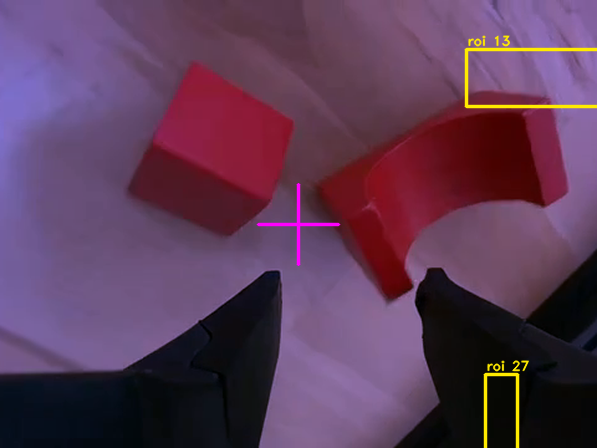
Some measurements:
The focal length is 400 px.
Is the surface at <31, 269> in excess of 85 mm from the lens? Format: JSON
{"result": true}

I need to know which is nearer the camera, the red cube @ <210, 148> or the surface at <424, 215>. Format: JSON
{"result": "red cube @ <210, 148>"}

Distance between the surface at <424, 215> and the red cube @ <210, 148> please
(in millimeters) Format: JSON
{"result_mm": 66}

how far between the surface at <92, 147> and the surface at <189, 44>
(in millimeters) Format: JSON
{"result_mm": 37}

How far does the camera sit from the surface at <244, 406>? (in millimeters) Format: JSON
{"result_mm": 71}

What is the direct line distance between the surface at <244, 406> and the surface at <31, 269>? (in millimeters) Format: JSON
{"result_mm": 82}

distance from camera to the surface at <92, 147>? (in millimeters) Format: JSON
{"result_mm": 109}

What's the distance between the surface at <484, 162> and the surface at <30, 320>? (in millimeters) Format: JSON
{"result_mm": 139}

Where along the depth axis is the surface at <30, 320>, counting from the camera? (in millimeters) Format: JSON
{"result_mm": 122}

